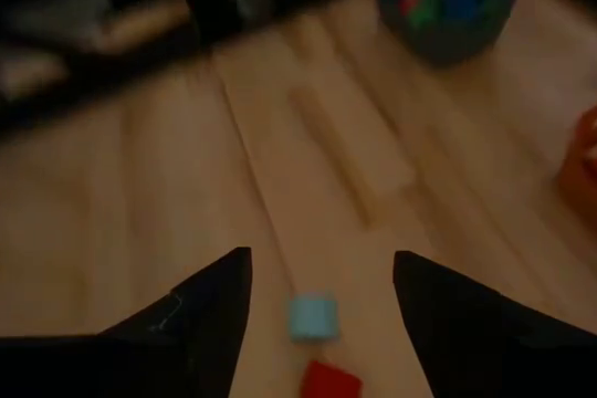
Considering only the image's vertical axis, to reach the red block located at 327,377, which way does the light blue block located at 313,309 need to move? Down.
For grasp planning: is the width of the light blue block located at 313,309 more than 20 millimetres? Yes.
